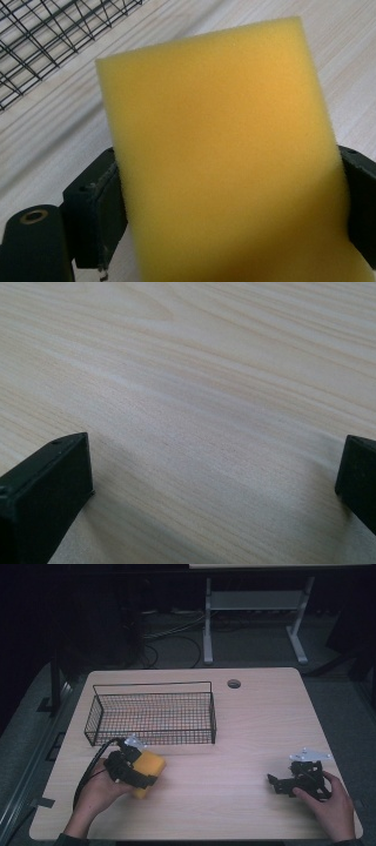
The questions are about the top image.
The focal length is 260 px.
Between the basket located at (21, 52) and pixel (108, 241), which is nearer the lens? Tell me briefly. That would be pixel (108, 241).
Please determine how far apart the basket located at (21, 52) and the sponge located at (223, 159) are. Tell me briefly. Looks like 15.3 cm.
How far off is the sponge located at (223, 159) from whoever took this picture? Tell me briefly. About 7.4 cm from the camera.
Find the depth of pixel (340, 173). Tell me briefly. The depth is 7.7 cm.
What's farther from the viewpoint: pixel (322, 207) or pixel (176, 19)? Tell me briefly. Pixel (176, 19), I'd say.
For this image, is pixel (165, 105) less than 3.5 cm away from the camera? Write 1 for yes and 0 for no. 0
What's the camera depth reading for pixel (248, 82)? Tell me briefly. 7.5 cm from the camera.
Give me the range from the camera to pixel (285, 233). Tell me briefly. The camera is 7.4 cm from pixel (285, 233).
